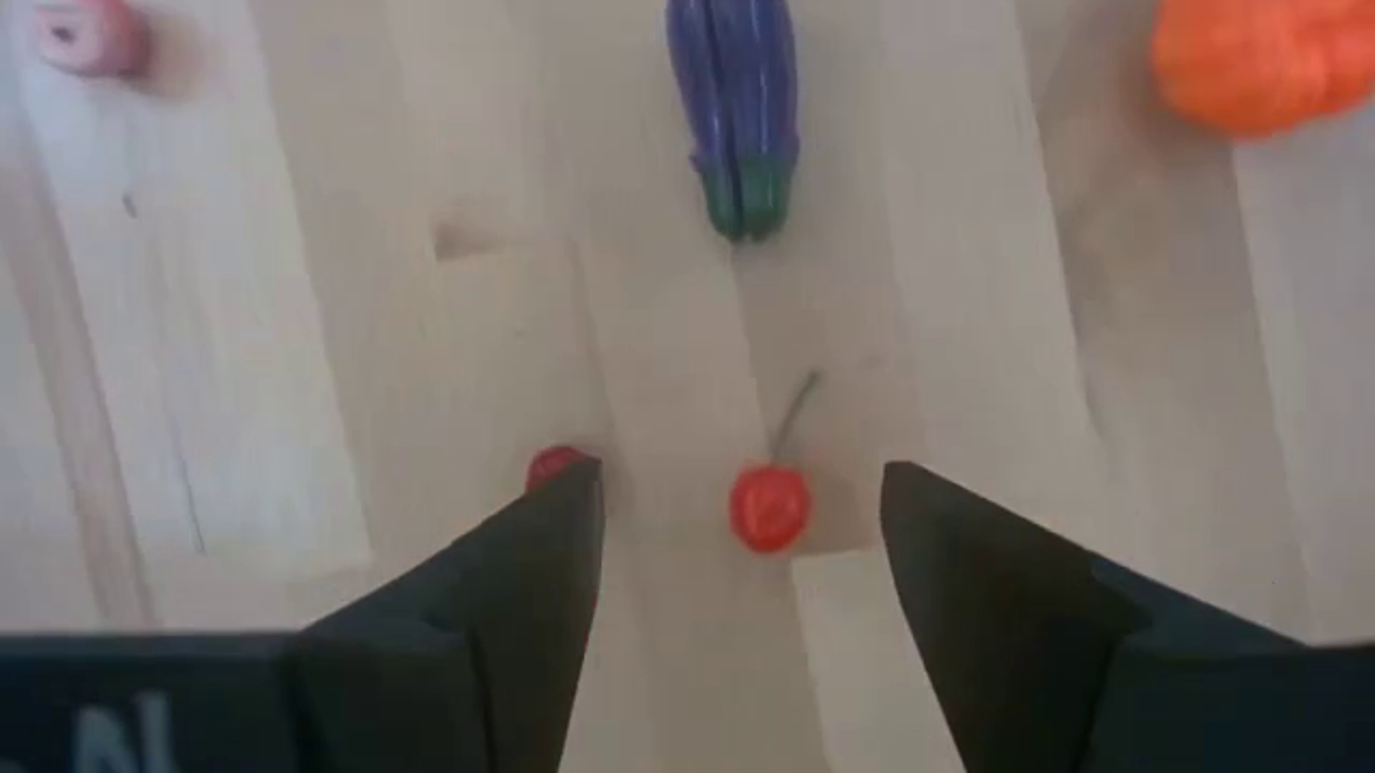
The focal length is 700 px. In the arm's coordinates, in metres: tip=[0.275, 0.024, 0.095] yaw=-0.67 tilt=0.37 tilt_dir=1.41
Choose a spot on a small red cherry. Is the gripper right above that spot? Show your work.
Small red cherry: at (768, 509)
Where the gripper would land: (787, 433)
Gap right in the picture ≈ -0.004 m
Gap up in the picture ≈ -0.020 m
Picture right, in the arm's axes = (cos(yaw), sin(yaw)) = (cos(-0.67), sin(-0.67)) = (0.784, -0.621)
Picture up, in the arm's axes = (-sin(yaw), cos(yaw)) = (0.621, 0.784)
Move = gap right * picture right + gap up * picture up = -0.004 * (0.784, -0.621) + (-0.020) * (0.621, 0.784) = (-0.016, -0.013) m
Goal = tip + move = (0.275, 0.024) + (-0.016, -0.013) = (0.259, 0.011) m
Length of the move = sqrt((-0.016)^2 + (-0.013)^2) = 0.021 m
Lined up (within 0.02 m)? 0.021 >= 0.02, so no
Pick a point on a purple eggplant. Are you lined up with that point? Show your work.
Purple eggplant: at (733, 106)
Where the gripper would land: (787, 433)
Gap right in the picture ≈ -0.013 m
Gap up in the picture ≈ 0.088 m
Picture right, in the arm's axes = (cos(yaw), sin(yaw)) = (cos(-0.67), sin(-0.67)) = (0.784, -0.621)
Picture up, in the arm's axes = (-sin(yaw), cos(yaw)) = (0.621, 0.784)
Move = gap right * picture right + gap up * picture up = -0.013 * (0.784, -0.621) + 0.088 * (0.621, 0.784) = (0.044, 0.077) m
Goal = tip + move = (0.275, 0.024) + (0.044, 0.077) = (0.319, 0.101) m
Length of the move = sqrt(0.044^2 + 0.077^2) = 0.089 m
Lined up (within 0.02 m)? 0.089 >= 0.02, so no
